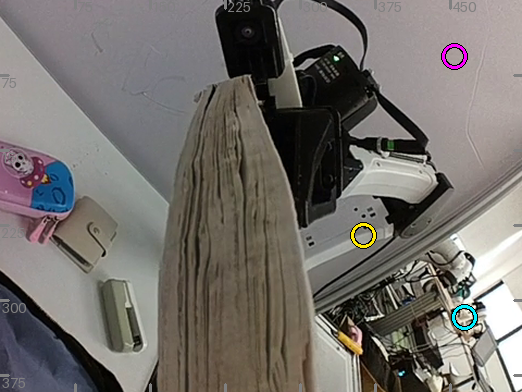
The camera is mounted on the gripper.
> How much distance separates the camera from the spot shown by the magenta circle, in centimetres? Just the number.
58.4
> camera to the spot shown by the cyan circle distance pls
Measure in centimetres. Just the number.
246.5
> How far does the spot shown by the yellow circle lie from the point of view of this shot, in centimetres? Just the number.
54.7
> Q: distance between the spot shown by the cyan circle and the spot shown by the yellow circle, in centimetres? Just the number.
254.0
